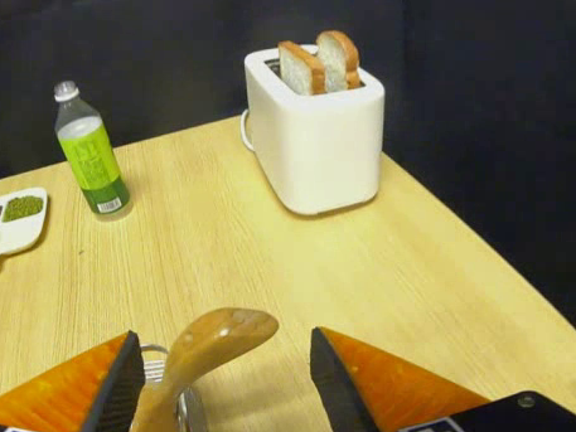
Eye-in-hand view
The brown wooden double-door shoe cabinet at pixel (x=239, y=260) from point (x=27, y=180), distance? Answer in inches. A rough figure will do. can't see any brown wooden double-door shoe cabinet
Do you have the table in sight? yes
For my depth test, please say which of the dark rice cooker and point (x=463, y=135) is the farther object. not in this picture
Camera distance of the toaster? Answer in inches. A rough figure will do. 15
If you stretched a string from point (x=416, y=141) straight to point (x=169, y=188), how long would it be? Answer in inches. A rough figure will do. 22
Which one is farther, camera-wise: the divided tray or point (x=503, y=329)? divided tray
